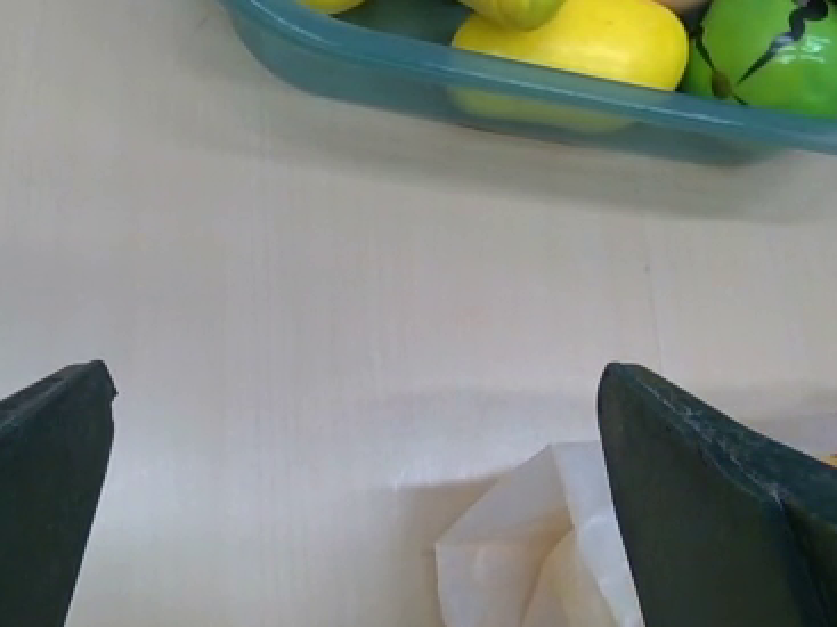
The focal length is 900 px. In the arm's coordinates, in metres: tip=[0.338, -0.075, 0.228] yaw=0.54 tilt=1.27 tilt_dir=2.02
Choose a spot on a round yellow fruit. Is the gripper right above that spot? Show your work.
Round yellow fruit: at (614, 35)
Where the gripper would land: (226, 518)
Offset right in the picture: about 0.148 m
Offset up in the picture: about 0.200 m
Picture right, in the arm's axes = (cos(yaw), sin(yaw)) = (cos(0.54), sin(0.54)) = (0.858, 0.514)
Picture up, in the arm's axes = (-sin(yaw), cos(yaw)) = (-0.514, 0.858)
Move = offset right * picture right + offset up * picture up = 0.148 * (0.858, 0.514) + 0.200 * (-0.514, 0.858) = (0.024, 0.248) m
New position = tip + move = (0.338, -0.075) + (0.024, 0.248) = (0.362, 0.173) m
Distance to move = sqrt(0.024^2 + 0.248^2) = 0.249 m
Lined up (within 0.02 m)? 0.249 >= 0.02, so no
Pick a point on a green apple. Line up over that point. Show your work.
Green apple: at (776, 46)
Where the gripper would land: (226, 518)
Offset right in the picture: about 0.221 m
Offset up in the picture: about 0.200 m
Picture right, in the arm's axes = (cos(yaw), sin(yaw)) = (cos(0.54), sin(0.54)) = (0.858, 0.514)
Picture up, in the arm's axes = (-sin(yaw), cos(yaw)) = (-0.514, 0.858)
Move = offset right * picture right + offset up * picture up = 0.221 * (0.858, 0.514) + 0.200 * (-0.514, 0.858) = (0.087, 0.285) m
New position = tip + move = (0.338, -0.075) + (0.087, 0.285) = (0.425, 0.210) m
Distance to move = sqrt(0.087^2 + 0.285^2) = 0.298 m
Lined up to begin with (within 0.02 m)? 0.298 >= 0.02, so no
